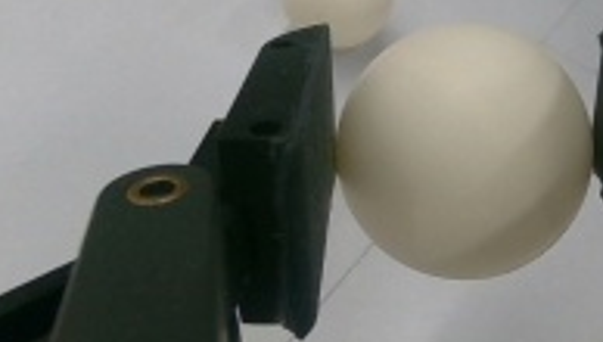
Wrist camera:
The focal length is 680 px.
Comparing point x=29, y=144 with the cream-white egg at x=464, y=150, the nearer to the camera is the cream-white egg at x=464, y=150.
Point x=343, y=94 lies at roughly 24cm from the camera.
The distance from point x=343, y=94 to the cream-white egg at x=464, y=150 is 15cm.
